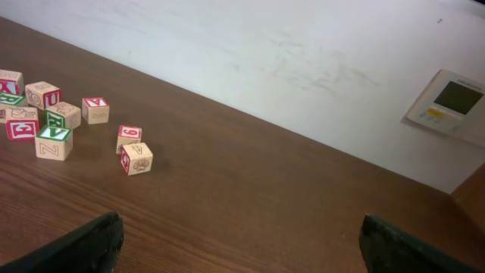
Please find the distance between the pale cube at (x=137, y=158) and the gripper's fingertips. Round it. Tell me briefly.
26 cm in a straight line.

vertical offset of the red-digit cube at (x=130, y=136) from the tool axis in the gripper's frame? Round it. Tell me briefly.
Move 7 cm down.

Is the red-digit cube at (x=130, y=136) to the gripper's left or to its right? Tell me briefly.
That's left.

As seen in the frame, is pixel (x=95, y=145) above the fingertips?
Yes.

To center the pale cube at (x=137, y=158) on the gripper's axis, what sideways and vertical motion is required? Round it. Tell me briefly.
Move the gripper 13 cm left and 9 cm down.

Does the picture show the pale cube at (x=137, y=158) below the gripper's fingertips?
No.

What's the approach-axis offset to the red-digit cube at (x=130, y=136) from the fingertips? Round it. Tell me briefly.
Still 24 cm.

